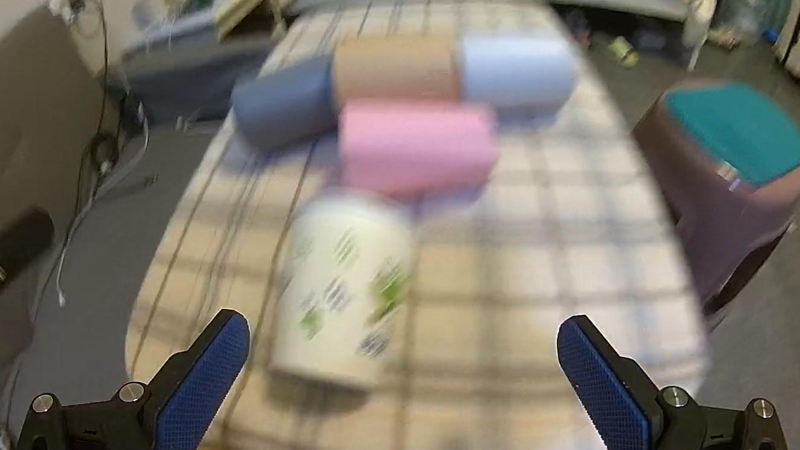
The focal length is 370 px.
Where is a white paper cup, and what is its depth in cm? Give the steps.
Pixel: (350, 255)
Edges: (286, 276), (404, 298)
Size in pixels = sqrt((404 - 286)**2 + (298 - 276)**2) = 120 px
Physical size ~ 5.7 cm
Distance = focal length * physical size / size in pixels = 370 * 5.7 / 120 = 17.6 cm
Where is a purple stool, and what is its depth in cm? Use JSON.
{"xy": [717, 149], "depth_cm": 32.9}
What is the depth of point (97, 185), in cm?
63.4
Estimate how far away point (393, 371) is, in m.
0.187
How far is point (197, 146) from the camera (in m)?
0.670
